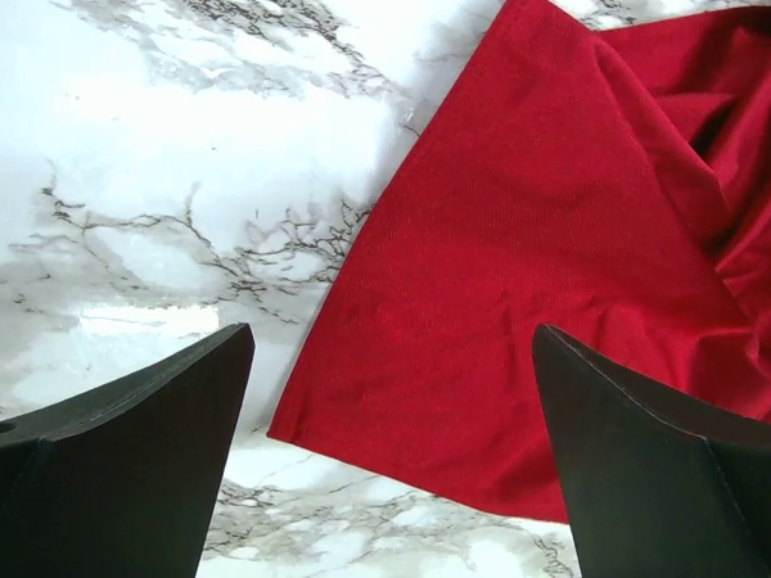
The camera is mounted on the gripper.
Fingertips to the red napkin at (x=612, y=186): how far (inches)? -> 5.8 inches
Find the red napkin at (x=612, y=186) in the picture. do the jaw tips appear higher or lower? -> lower
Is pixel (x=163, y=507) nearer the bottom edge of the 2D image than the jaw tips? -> yes
